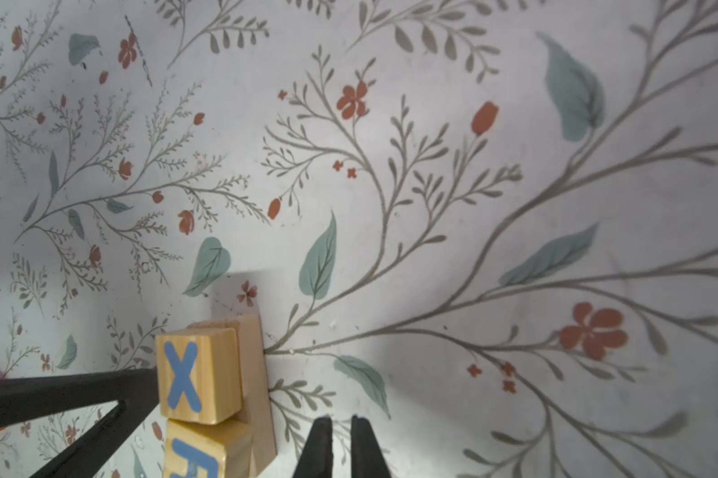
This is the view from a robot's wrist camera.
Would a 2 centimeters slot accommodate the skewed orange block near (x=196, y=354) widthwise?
No
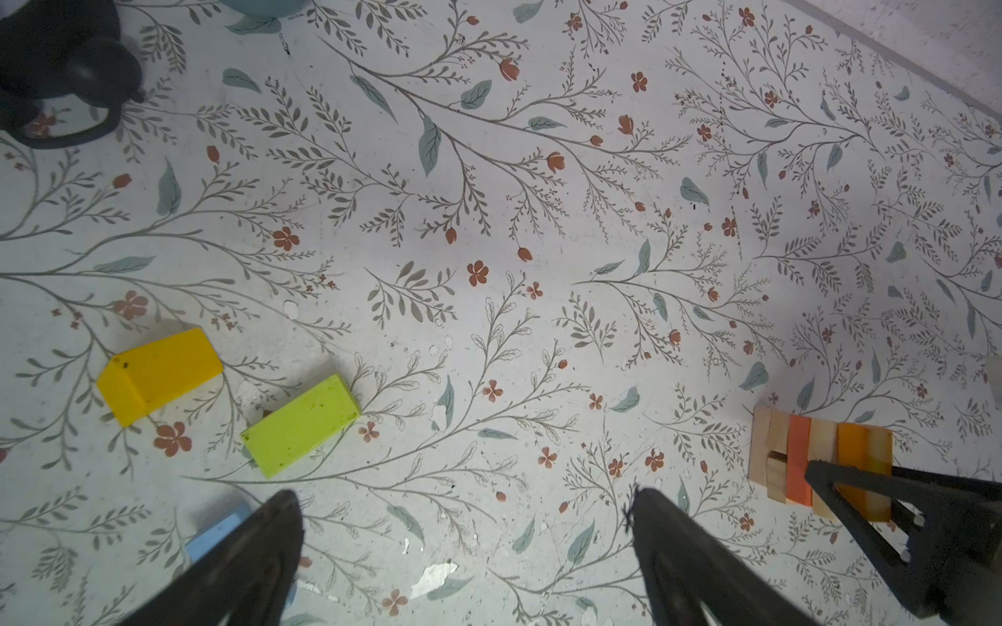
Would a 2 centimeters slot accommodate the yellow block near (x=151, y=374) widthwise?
No
